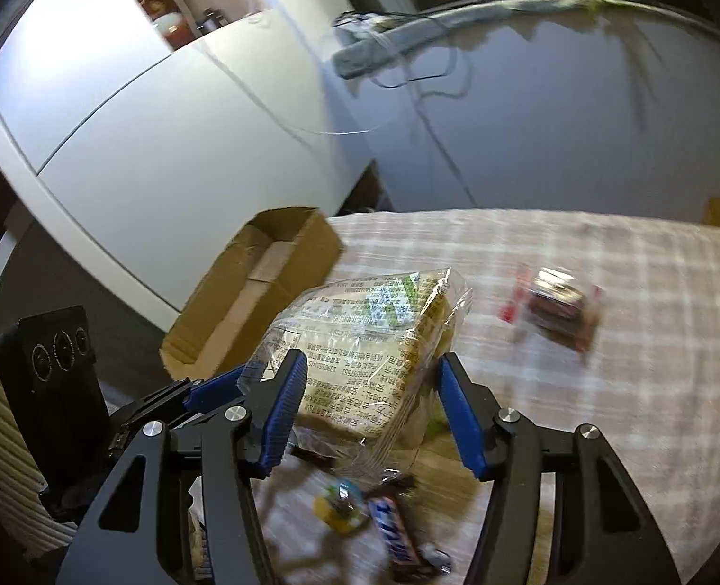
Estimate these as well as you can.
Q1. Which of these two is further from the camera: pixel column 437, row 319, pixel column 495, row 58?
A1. pixel column 495, row 58

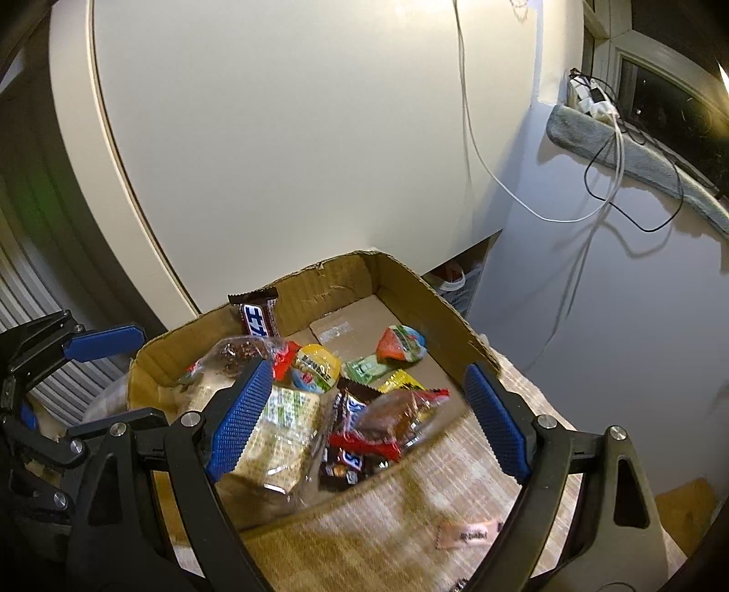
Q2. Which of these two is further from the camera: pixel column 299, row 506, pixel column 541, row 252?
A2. pixel column 541, row 252

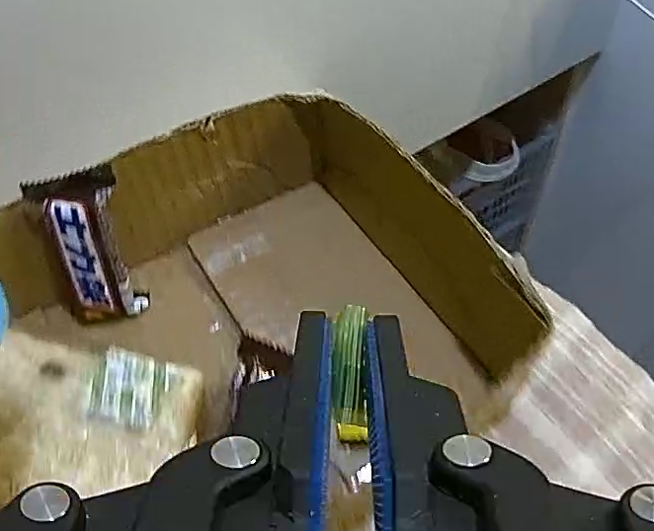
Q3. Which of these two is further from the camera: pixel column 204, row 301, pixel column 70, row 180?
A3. pixel column 204, row 301

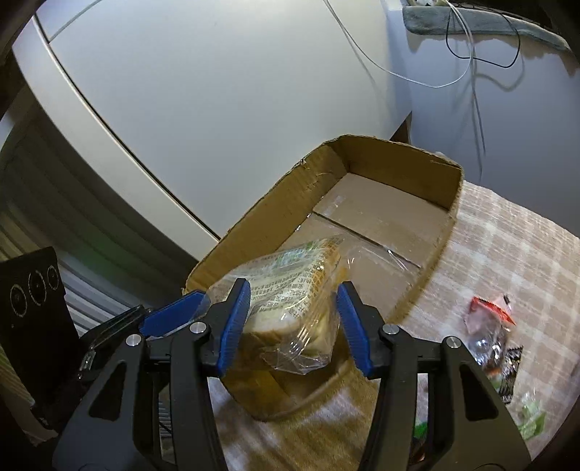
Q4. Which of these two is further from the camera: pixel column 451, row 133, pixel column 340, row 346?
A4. pixel column 451, row 133

